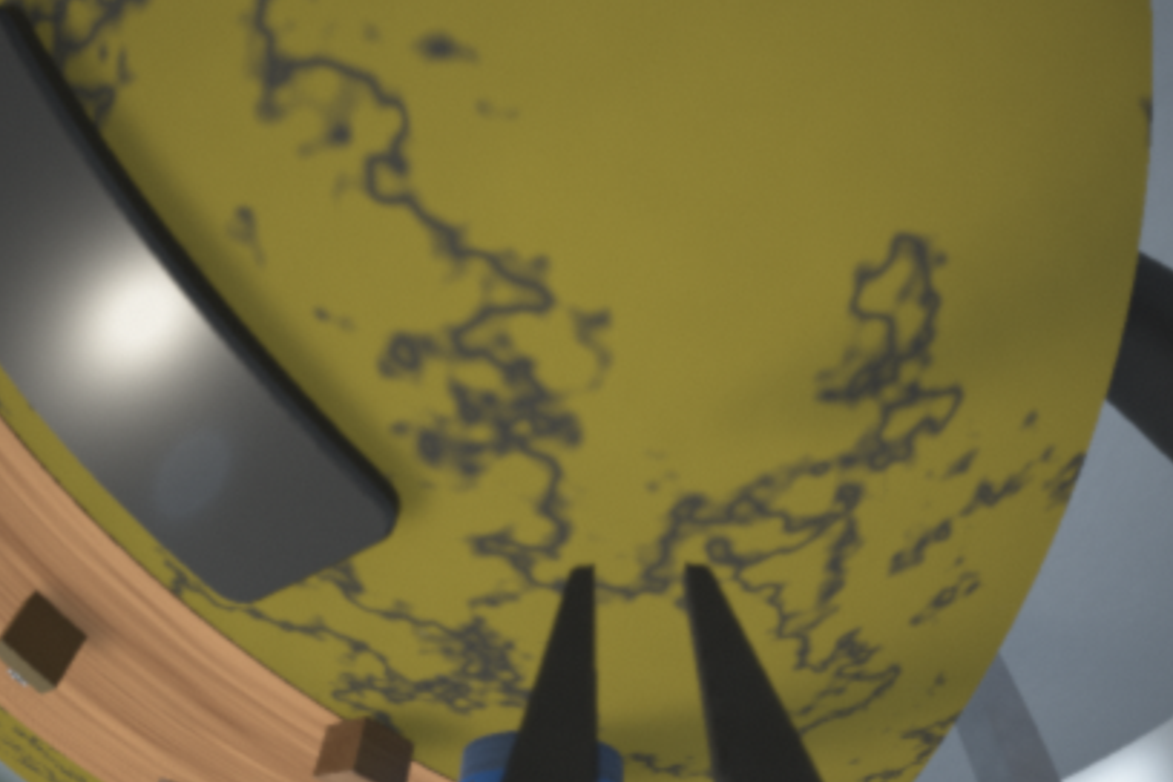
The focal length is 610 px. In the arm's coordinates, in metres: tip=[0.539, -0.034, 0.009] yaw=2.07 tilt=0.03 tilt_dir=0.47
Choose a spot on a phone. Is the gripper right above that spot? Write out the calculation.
Phone: pixel (127, 332)
Going straight down, the gripper lands at: (628, 466)
Error right in the picture: about -0.102 m
Error up in the picture: about 0.035 m
Picture right, in the arm's axes = (cos(yaw), sin(yaw)) = (cos(2.07), sin(2.07)) = (-0.479, 0.878)
Picture up, in the arm's axes = (-sin(yaw), cos(yaw)) = (-0.878, -0.479)
Move = error right * picture right + error up * picture up = -0.102 * (-0.479, 0.878) + 0.035 * (-0.878, -0.479) = (0.018, -0.106) m
Target = tip + move = (0.539, -0.034) + (0.018, -0.106) = (0.557, -0.140) m
Distance to move = sqrt(0.018^2 + (-0.106)^2) = 0.108 m
Lined up (within 0.02 m)? 0.108 >= 0.02, so no
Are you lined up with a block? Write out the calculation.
Block: pixel (363, 760)
Going straight down, the gripper lands at: (628, 466)
Error right in the picture: about -0.081 m
Error up in the picture: about -0.117 m
Picture right, in the arm's axes = (cos(yaw), sin(yaw)) = (cos(2.07), sin(2.07)) = (-0.479, 0.878)
Picture up, in the arm's axes = (-sin(yaw), cos(yaw)) = (-0.878, -0.479)
Move = error right * picture right + error up * picture up = -0.081 * (-0.479, 0.878) + (-0.117) * (-0.878, -0.479) = (0.142, -0.015) m
Target = tip + move = (0.539, -0.034) + (0.142, -0.015) = (0.681, -0.049) m
Distance to move = sqrt(0.142^2 + (-0.015)^2) = 0.143 m
Lined up (within 0.02 m)? 0.143 >= 0.02, so no
